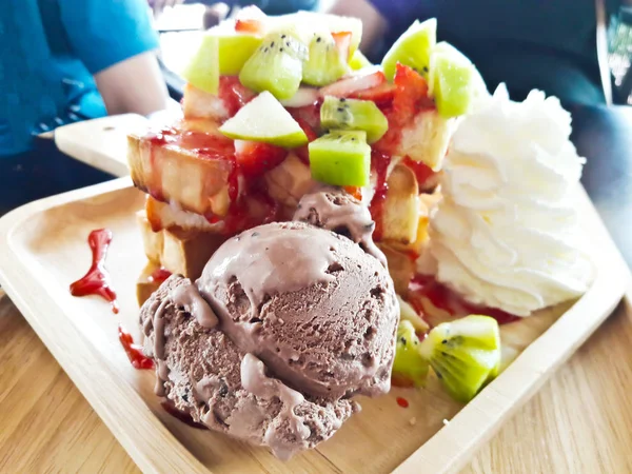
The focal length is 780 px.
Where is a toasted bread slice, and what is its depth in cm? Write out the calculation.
Pixel: (179, 175)
Edge pixels: (127, 151), (230, 200)
Size in pixels = sqrt((230 - 127)^2 + (200 - 151)^2) = 114 px
Actual size ≈ 3.8 cm
Distance = focal length * actual size / size in pixels = 780 * 3.8 / 114 = 26.0 cm
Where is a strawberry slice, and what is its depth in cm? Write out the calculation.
Pixel: (403, 105)
Edge pixels: (386, 153), (416, 72)
Size in pixels = sqrt((416 - 386)^2 + (153 - 72)^2) = 86 px
Actual size ≈ 3.0 cm
Distance = focal length * actual size / size in pixels = 780 * 3.0 / 86 = 27.2 cm
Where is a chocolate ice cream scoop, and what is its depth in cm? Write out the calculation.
Pixel: (229, 378)
Edge pixels: (140, 311), (315, 443)
Size in pixels = sqrt((315 - 140)^2 + (443 - 311)^2) = 219 px
Actual size ≈ 6.2 cm
Distance = focal length * actual size / size in pixels = 780 * 6.2 / 219 = 22.1 cm
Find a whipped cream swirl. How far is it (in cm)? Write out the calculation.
Pixel: (512, 206)
Edge pixels: (506, 89), (512, 312)
Size in pixels = sqrt((512 - 506)^2 + (312 - 89)^2) = 223 px
Actual size ≈ 8.4 cm
Distance = focal length * actual size / size in pixels = 780 * 8.4 / 223 = 29.4 cm
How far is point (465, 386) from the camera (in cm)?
25.0
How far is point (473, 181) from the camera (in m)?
0.294
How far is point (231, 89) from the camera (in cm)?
26.8
